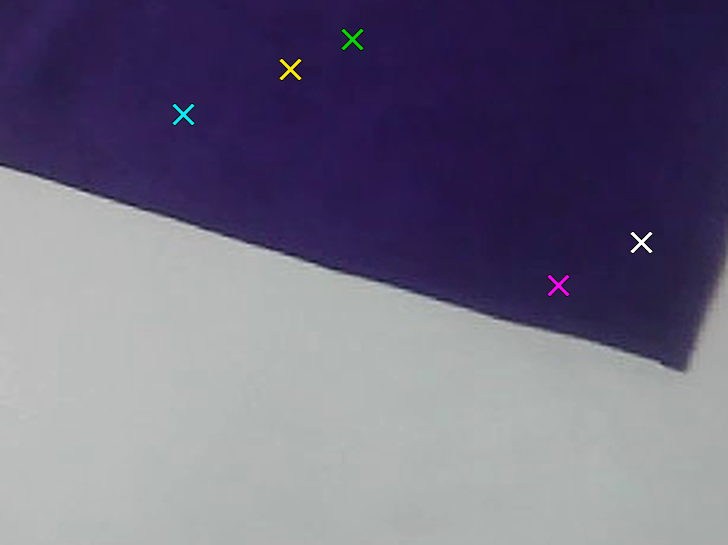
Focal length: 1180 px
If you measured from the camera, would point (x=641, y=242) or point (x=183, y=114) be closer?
point (x=641, y=242)
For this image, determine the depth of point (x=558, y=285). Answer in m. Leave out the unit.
0.311
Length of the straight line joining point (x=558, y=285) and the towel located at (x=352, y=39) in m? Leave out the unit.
0.093
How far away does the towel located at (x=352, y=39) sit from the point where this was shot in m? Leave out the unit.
0.341
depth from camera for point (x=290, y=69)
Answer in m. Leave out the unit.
0.348
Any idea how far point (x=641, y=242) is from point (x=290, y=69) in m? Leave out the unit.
0.115
